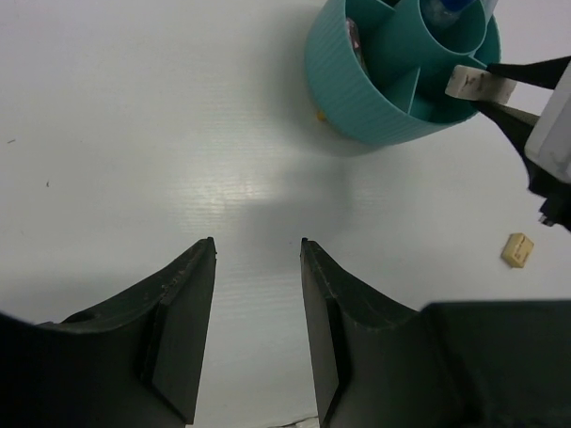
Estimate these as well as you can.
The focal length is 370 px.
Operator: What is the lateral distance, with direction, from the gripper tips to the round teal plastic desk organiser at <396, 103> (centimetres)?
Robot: Approximately 10.4 cm to the right.
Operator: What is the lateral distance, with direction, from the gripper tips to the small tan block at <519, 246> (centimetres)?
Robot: Approximately 27.7 cm to the right.
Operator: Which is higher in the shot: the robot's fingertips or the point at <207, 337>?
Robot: The robot's fingertips are higher in the shot.
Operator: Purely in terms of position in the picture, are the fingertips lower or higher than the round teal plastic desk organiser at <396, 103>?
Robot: In the picture, the fingertips appear lower than the round teal plastic desk organiser at <396, 103>.
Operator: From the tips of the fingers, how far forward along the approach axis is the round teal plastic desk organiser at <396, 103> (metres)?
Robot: Estimated 0.161 m.
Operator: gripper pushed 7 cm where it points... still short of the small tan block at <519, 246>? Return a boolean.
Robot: True
